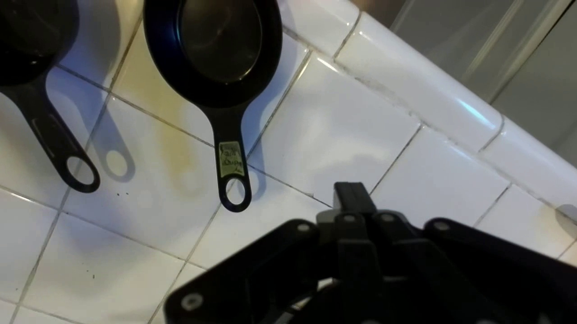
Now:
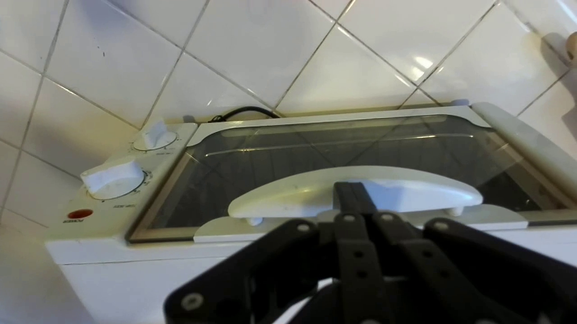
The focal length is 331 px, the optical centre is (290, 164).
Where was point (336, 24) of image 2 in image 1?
hidden
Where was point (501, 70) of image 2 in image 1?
[521, 240]
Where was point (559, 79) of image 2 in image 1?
[575, 240]
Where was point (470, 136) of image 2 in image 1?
out of view
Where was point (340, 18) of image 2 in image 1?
hidden
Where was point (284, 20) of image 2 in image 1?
hidden
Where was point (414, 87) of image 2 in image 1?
hidden
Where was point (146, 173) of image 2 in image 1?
out of view
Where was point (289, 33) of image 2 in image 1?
hidden
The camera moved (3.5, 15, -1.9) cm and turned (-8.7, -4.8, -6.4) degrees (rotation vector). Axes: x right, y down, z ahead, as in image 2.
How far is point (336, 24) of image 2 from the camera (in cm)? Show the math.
Same point in image 1: hidden, so can't triangulate
Depth ~ 32.2 cm
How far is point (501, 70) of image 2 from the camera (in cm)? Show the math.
Same point in image 1: (521, 240)
Lens distortion: small
Without the rotation = (521, 240) rotated by (8.7, 4.8, 6.4) degrees = (549, 219)
Shift in y = 219 - 70 = 149 px
Pixels from centre = 219 - 164 = 55 px
Depth = (focal length * move down - pixels from centre * move ahead) / shift = (331 * 15 - 55 * (-1.9)) / 149 = (4965 - (-104.5)) / 149 = 5069.5 / 149 = 34.0 cm
